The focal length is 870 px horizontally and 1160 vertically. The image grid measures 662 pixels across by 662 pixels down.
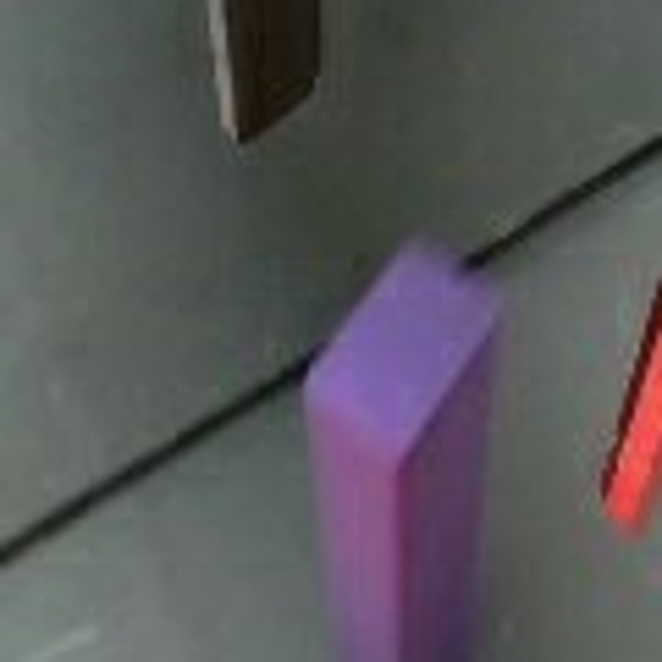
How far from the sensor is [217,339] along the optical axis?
0.263 m

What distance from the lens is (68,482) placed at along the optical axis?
0.815 ft

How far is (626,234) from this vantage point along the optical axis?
0.303 metres

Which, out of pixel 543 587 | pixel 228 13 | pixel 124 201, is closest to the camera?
pixel 228 13

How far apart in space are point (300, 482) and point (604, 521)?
8.9 cm

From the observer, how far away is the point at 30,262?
24.5cm

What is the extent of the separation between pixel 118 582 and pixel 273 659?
49 mm

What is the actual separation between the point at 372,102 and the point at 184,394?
0.091 metres

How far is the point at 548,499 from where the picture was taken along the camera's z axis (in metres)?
0.247

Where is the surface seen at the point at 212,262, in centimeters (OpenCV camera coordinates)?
(-3.5, -1.5, 26.2)

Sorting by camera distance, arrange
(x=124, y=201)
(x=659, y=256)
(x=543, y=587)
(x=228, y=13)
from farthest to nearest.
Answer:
1. (x=659, y=256)
2. (x=124, y=201)
3. (x=543, y=587)
4. (x=228, y=13)

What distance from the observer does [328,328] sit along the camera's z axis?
0.902ft

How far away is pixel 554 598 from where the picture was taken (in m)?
0.230

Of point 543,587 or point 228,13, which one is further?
point 543,587

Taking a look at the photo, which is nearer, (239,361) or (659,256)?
(239,361)

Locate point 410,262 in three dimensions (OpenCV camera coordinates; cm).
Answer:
(1.5, -0.9, 15.8)

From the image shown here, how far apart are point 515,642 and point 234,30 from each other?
14.7 cm

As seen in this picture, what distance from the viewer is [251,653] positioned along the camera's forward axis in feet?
0.750

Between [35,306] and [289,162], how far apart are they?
0.265 feet

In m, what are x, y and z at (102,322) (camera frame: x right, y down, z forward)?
(-0.065, -0.001, 0.252)

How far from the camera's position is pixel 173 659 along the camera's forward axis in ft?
0.753

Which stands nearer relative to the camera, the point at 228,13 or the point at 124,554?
the point at 228,13
